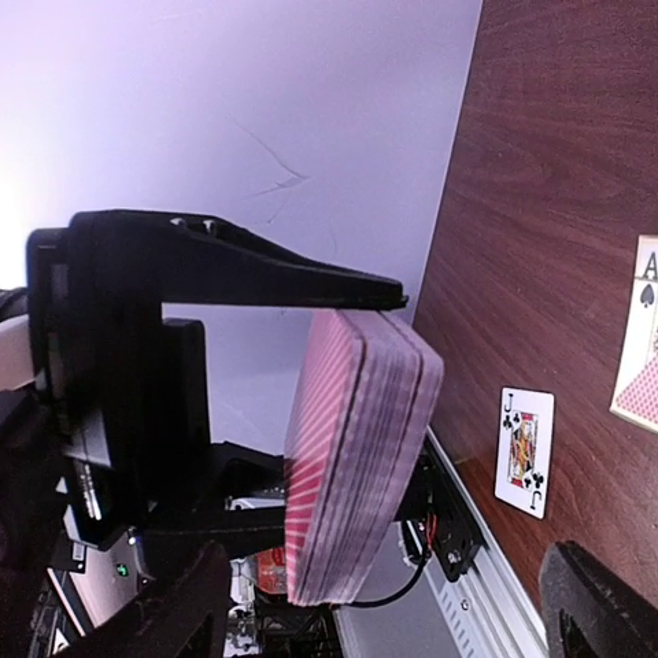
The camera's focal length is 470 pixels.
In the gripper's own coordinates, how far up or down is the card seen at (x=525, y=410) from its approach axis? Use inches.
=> down: 3.9
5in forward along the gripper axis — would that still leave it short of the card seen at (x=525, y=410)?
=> Yes.
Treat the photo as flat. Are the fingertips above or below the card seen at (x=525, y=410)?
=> Below.
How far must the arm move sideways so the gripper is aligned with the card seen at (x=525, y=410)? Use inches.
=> right: 4.1
